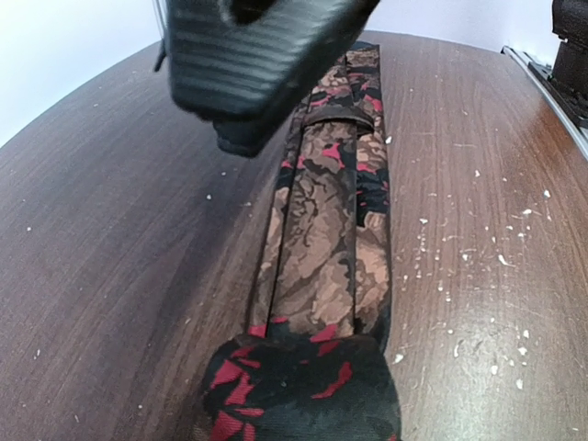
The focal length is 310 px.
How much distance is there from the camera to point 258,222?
0.515ft

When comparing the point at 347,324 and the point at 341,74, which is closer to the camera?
the point at 347,324

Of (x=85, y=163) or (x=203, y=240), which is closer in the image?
(x=203, y=240)

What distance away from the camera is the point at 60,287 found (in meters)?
0.14

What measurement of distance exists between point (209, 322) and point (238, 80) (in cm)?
10.2

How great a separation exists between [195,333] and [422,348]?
9.1cm

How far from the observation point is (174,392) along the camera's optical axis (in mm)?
101

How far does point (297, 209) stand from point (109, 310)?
104mm

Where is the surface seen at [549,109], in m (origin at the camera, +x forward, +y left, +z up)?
(0.246, -0.272, 0.131)

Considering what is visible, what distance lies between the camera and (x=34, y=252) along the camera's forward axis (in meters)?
0.15

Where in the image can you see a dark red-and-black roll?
(303,391)

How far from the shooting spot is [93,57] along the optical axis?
0.44 m

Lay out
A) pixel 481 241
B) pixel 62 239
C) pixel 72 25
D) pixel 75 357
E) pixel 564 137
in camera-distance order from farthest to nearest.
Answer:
pixel 72 25 → pixel 564 137 → pixel 62 239 → pixel 481 241 → pixel 75 357

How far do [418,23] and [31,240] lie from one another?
61.6 cm

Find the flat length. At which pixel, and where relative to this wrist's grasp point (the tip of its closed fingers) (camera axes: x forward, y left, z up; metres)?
(327, 220), offset (0.045, -0.010, 0.057)

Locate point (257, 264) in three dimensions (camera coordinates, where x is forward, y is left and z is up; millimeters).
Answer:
(140, 20, -16)

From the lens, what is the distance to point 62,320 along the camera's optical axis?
0.12 m

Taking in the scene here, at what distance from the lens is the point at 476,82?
28.3 cm

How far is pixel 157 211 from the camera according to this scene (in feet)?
0.55
